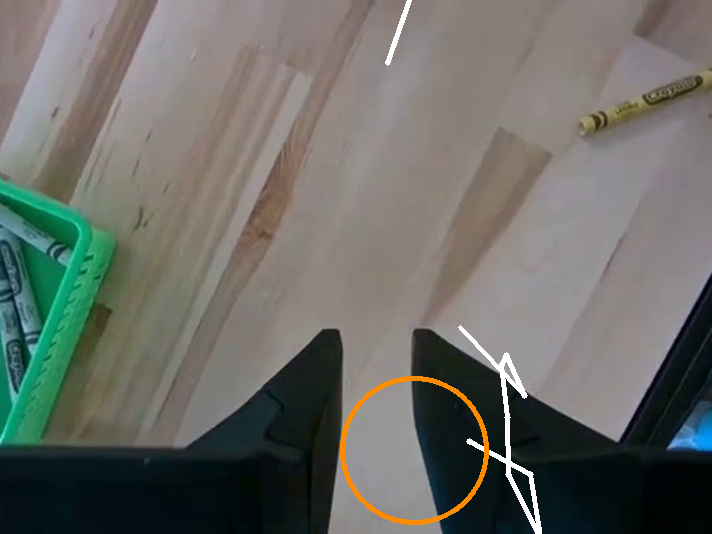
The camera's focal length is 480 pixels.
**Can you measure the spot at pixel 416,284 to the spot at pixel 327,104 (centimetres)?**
The distance of the spot at pixel 416,284 from the spot at pixel 327,104 is about 10.2cm.

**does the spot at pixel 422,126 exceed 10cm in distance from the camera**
yes

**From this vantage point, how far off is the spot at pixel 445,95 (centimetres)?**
The distance between the lens and the spot at pixel 445,95 is 24.4cm.

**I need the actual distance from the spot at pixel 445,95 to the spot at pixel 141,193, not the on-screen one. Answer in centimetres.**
The real-world distance between the spot at pixel 445,95 and the spot at pixel 141,193 is approximately 16.3cm.

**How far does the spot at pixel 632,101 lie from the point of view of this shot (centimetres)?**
The photo places the spot at pixel 632,101 at a depth of 24.0cm.

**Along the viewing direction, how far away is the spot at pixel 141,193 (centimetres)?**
The z-distance from the camera to the spot at pixel 141,193 is 24.4cm.

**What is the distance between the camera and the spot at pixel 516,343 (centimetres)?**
Looking through the camera, the spot at pixel 516,343 is about 25.5cm away.

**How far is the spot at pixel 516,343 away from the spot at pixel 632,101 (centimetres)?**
Measured point to point, the spot at pixel 516,343 and the spot at pixel 632,101 are 13.3cm apart.

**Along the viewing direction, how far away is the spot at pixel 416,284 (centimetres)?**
The spot at pixel 416,284 lies at roughly 25.1cm from the camera.

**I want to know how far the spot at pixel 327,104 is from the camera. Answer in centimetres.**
Measured from the camera, the spot at pixel 327,104 is 24.3cm away.

